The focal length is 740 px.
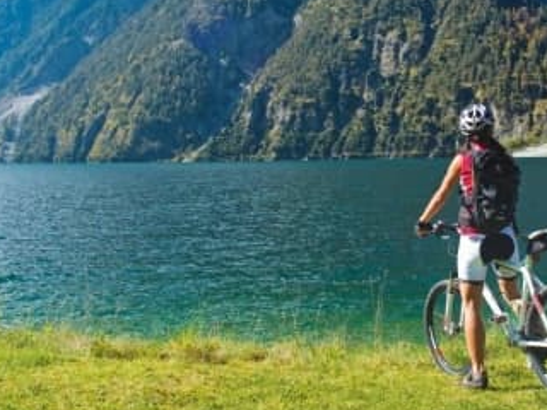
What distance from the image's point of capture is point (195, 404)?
1027 centimetres

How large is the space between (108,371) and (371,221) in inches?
2696

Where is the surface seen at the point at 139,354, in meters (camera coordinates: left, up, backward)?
(2.41, -2.70, -14.22)

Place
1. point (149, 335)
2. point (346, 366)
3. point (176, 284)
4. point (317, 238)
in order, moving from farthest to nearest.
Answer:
1. point (317, 238)
2. point (176, 284)
3. point (149, 335)
4. point (346, 366)

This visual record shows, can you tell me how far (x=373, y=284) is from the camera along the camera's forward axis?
146 feet

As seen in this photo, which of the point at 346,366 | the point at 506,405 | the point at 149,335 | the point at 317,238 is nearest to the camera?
the point at 506,405

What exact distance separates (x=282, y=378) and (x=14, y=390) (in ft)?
12.3

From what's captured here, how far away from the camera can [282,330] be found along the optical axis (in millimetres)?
31498

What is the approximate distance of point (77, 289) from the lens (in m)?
47.1

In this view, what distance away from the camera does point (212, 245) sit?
214 ft

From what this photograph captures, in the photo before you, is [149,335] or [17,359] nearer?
[17,359]

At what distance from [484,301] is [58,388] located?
6389mm

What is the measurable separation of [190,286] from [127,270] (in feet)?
28.4

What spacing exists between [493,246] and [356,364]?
3.66 m

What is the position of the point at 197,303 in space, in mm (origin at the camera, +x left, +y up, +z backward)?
(3976, -5190, -41056)

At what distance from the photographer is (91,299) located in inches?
1680

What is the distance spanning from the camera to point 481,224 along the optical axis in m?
10.2

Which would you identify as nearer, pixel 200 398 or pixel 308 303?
pixel 200 398

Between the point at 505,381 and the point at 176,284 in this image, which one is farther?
the point at 176,284

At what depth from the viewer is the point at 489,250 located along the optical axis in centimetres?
1027

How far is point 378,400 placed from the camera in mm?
10250

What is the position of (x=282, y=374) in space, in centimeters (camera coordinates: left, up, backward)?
(-17, -261, -1185)

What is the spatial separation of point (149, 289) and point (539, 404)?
38.4 metres
